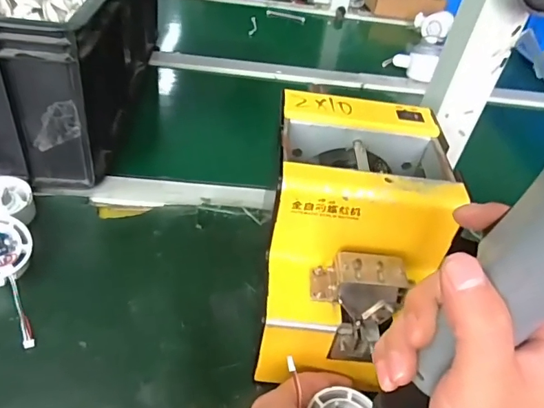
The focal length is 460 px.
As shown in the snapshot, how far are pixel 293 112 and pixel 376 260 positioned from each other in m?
0.128

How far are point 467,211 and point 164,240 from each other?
0.950ft

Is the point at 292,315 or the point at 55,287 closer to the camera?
the point at 292,315

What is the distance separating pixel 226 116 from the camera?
81.6 cm

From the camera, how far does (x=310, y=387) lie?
0.956 ft

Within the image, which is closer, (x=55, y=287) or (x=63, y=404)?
(x=63, y=404)

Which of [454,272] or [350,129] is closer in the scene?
[454,272]

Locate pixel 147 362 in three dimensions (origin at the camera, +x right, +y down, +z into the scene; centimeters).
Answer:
(-9.1, 11.5, 33.1)

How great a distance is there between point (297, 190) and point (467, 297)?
13.1 cm

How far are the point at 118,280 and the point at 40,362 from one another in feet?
0.284

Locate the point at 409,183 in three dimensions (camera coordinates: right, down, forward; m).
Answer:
(0.088, -0.013, 0.292)

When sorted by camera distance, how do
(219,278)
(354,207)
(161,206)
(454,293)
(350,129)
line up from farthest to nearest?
(161,206), (219,278), (350,129), (354,207), (454,293)

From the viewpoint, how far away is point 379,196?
28.3 cm

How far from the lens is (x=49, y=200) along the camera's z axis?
447mm

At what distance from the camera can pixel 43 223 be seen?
422mm

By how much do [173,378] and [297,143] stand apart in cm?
19.6

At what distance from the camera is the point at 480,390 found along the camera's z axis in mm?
170

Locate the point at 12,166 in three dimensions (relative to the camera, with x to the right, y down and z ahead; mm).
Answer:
(-255, -37, 447)

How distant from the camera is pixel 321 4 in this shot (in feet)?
3.265

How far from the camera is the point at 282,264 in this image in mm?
312

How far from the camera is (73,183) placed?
1.494ft

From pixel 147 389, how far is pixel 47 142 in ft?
0.807

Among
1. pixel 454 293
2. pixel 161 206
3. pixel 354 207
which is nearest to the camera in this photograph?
pixel 454 293
